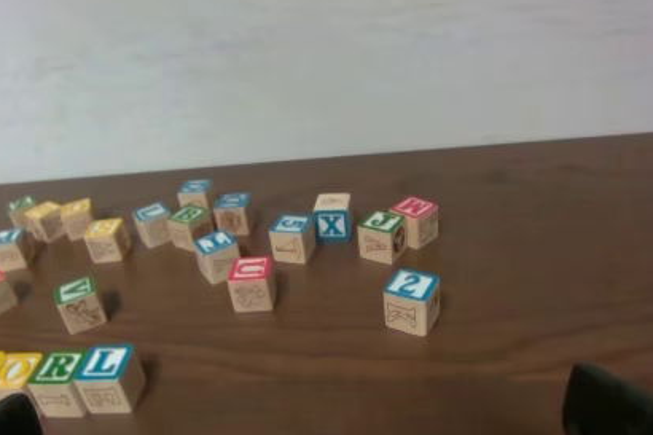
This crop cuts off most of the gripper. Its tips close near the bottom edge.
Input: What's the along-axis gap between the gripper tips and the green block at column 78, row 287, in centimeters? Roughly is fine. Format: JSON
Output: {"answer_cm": 27}
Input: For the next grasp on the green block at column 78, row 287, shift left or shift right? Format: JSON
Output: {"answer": "left"}
